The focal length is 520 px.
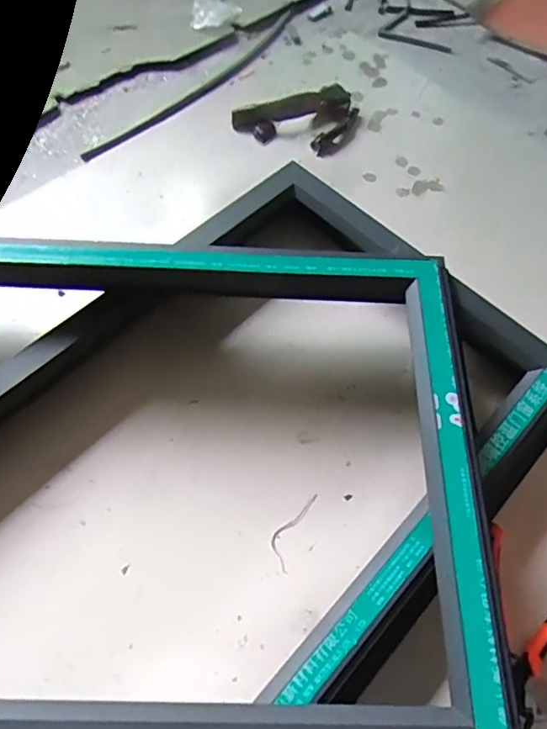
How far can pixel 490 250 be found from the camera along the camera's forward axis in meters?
0.891

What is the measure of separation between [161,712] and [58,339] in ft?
1.168

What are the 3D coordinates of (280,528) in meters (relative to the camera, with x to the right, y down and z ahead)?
(0.008, 0.167, 0.538)

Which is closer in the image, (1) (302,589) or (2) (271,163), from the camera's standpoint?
(1) (302,589)

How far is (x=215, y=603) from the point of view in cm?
50.3

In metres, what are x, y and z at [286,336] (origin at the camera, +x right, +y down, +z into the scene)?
(0.016, -0.034, 0.637)

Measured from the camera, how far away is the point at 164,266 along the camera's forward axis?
20.16 inches

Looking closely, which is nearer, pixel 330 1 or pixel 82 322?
pixel 82 322

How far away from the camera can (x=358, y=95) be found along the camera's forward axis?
83.4 centimetres

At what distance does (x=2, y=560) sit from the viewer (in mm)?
517

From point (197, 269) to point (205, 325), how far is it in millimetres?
114

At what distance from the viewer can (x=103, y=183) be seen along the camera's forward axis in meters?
0.750

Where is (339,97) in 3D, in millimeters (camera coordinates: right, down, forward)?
(100, -405, 784)

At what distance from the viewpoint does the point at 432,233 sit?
82.7cm

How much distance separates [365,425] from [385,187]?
1.228 feet

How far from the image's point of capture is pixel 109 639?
0.484 m

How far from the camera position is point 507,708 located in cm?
35.5

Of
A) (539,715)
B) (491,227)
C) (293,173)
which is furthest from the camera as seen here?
(491,227)

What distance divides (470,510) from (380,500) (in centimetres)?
14.2

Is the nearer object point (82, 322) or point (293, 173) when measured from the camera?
point (82, 322)

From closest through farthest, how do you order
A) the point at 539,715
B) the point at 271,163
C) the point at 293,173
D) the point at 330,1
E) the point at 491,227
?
the point at 539,715, the point at 293,173, the point at 271,163, the point at 491,227, the point at 330,1

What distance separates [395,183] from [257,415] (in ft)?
1.369

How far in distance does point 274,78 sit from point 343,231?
1.298ft
